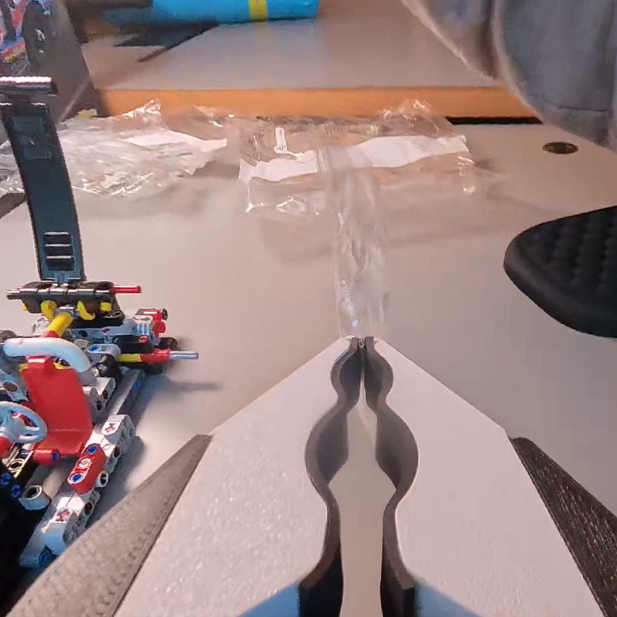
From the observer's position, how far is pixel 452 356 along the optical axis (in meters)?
0.297

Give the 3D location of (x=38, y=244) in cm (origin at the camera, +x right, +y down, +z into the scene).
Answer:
(-14.0, -3.0, 30.0)

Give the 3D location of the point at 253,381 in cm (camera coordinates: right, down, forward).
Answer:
(-3.0, 4.4, 29.9)

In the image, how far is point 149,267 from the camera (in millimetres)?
424

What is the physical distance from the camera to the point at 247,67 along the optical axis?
769 mm

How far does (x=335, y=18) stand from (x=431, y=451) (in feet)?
3.702

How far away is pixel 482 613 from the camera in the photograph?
0.059m

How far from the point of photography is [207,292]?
0.384 m

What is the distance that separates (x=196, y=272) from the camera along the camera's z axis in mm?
411

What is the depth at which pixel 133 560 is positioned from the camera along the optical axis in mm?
71

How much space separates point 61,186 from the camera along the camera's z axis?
293mm

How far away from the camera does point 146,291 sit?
0.395 metres

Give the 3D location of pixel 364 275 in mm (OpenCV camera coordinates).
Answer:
(17, -8, 152)

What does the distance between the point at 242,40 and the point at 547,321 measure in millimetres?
808
